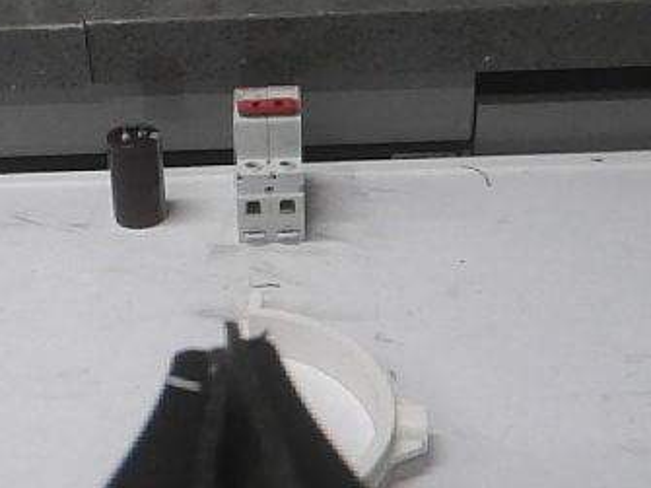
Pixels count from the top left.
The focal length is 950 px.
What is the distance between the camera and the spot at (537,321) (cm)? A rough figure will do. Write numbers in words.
Forty-five centimetres
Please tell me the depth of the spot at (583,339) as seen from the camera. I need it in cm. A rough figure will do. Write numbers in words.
Forty-four centimetres
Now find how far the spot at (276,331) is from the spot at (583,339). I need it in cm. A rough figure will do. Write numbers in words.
Thirteen centimetres
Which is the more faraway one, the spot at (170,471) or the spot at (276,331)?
The spot at (276,331)
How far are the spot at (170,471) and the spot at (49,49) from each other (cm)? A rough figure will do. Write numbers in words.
Forty-nine centimetres
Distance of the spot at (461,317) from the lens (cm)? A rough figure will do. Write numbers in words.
Forty-five centimetres
